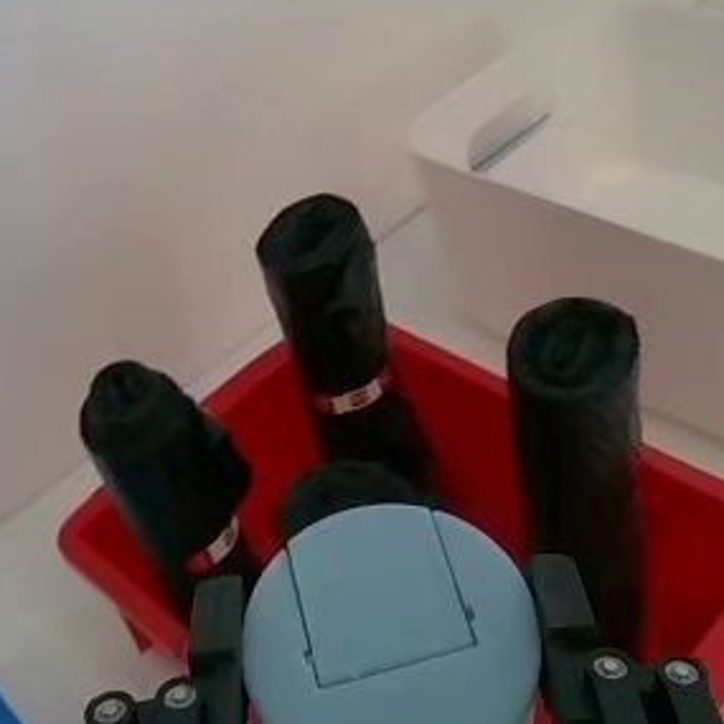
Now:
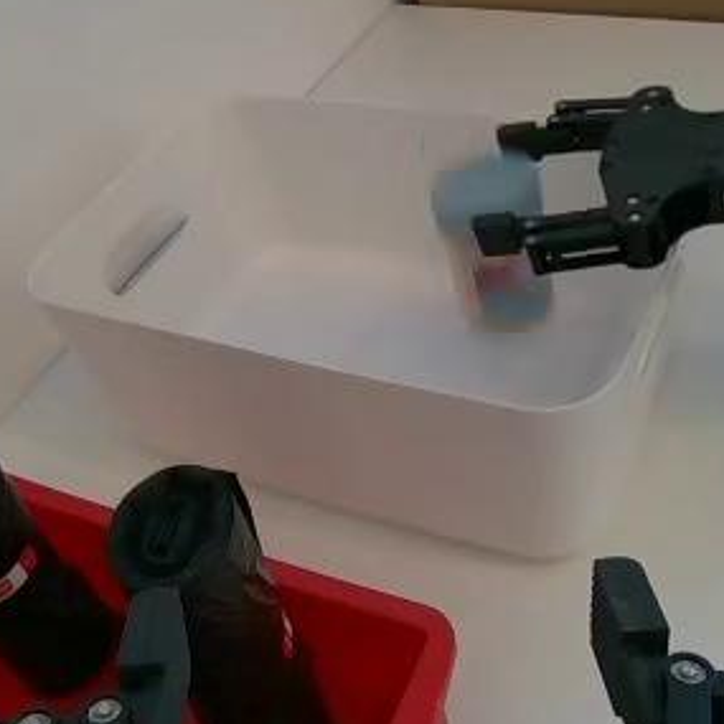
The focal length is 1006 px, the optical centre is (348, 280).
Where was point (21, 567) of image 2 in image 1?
[378, 384]
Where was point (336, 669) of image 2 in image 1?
[658, 554]
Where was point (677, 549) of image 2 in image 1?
out of view
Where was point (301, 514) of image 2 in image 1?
hidden
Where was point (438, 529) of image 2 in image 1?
out of view
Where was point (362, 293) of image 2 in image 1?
[712, 219]
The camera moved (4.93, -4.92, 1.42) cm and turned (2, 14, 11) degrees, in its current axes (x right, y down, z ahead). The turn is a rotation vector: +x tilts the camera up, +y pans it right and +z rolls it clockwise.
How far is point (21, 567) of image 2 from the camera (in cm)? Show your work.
Same point in image 1: (378, 384)
Lens distortion: small
Without the rotation = (378, 384) rotated by (-2, -14, -11) degrees = (153, 438)
Parallax in x = 153 − 21 = 132 px
Pixels from centre = 153 − 348 = -195 px
Depth = (focal length × move right − pixels from centre × move ahead) / parallax = (1006 × 4.93 − (-195) × 1.42) / 132 = (4959.58 − (-276.9)) / 132 = 5236.48 / 132 = 39.7 cm
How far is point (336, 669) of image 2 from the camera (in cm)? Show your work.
Same point in image 1: (658, 554)
Lens distortion: small
Without the rotation = (658, 554) rotated by (-2, -14, -11) degrees = (453, 539)
Parallax in y = 539 − 669 = -130 px
Pixels from centre = 539 − 280 = 259 px
Depth = (focal length × move down − pixels from centre × move ahead) / parallax = (1006 × (-4.92) − 259 × 1.42) / (-130) = (-4949.52 − 367.78) / (-130) = -5317.3 / (-130) = 40.9 cm
